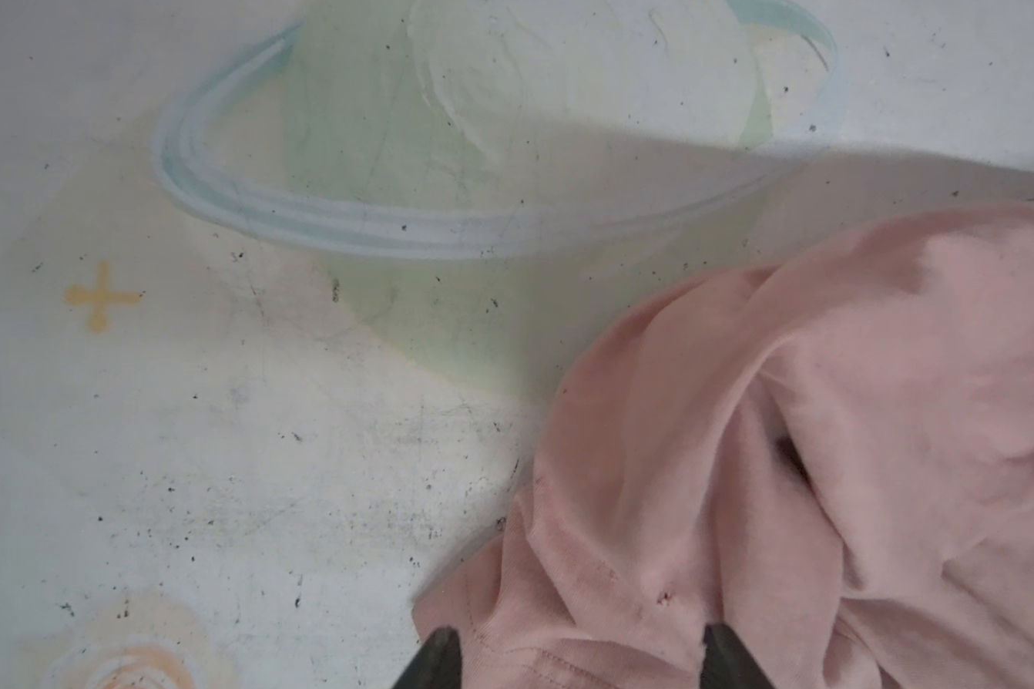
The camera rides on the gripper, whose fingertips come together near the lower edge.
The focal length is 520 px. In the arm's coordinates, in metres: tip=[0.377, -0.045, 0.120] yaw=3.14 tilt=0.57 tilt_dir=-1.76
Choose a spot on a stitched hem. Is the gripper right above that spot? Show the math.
Stitched hem: pixel (584, 688)
Where the gripper would land: (553, 562)
Error right in the image ≈ 0.013 m
Error up in the image ≈ -0.046 m
Image right, in the arm's axes = (cos(yaw), sin(yaw)) = (cos(3.14), sin(3.14)) = (-1.000, 0.002)
Image up, in the arm's axes = (-sin(yaw), cos(yaw)) = (-0.002, -1.000)
Move = error right × image right + error up × image up = 0.013 × (-1.000, 0.002) + (-0.046) × (-0.002, -1.000) = (-0.013, 0.046) m
New position = tip + move = (0.377, -0.045) + (-0.013, 0.046) = (0.364, 0.001) m
Length of the move = √((-0.013)² + 0.046²) = 0.048 m
Lined up (within 0.02 m)? 0.048 ≥ 0.02, so no
